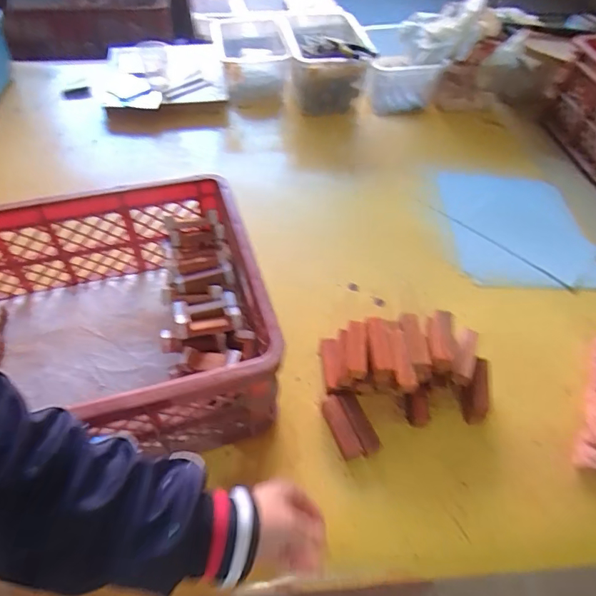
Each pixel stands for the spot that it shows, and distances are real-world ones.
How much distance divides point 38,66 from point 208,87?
487mm

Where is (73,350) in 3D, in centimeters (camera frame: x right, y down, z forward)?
(-32.0, 7.1, 61.4)

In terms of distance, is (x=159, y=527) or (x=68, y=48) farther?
(x=68, y=48)

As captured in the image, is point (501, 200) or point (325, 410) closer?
point (325, 410)

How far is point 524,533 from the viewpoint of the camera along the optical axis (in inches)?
21.79

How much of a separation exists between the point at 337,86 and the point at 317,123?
0.11 meters

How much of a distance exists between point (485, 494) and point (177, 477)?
39.5 cm

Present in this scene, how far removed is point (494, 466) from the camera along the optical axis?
1.949 ft

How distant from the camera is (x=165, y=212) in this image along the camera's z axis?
0.63 metres

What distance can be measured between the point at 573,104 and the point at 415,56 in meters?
0.36

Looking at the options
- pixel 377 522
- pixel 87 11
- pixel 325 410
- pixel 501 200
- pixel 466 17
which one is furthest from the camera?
pixel 87 11

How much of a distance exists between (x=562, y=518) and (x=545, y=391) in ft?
0.51

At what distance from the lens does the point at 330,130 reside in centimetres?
106.4

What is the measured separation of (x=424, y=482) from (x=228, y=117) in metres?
0.88

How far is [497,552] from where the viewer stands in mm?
542

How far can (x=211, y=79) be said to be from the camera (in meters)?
1.00

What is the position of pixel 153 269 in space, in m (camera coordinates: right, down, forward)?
(-0.240, -0.050, 0.712)

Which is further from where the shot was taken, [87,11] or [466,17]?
[87,11]

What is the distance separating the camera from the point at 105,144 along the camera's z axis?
3.072 ft

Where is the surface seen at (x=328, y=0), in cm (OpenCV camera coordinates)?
(12.7, -128.6, 181.9)

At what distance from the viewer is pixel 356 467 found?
22.79 inches

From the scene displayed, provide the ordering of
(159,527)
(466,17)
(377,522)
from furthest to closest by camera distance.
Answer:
(466,17), (377,522), (159,527)

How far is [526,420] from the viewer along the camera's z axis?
628 mm
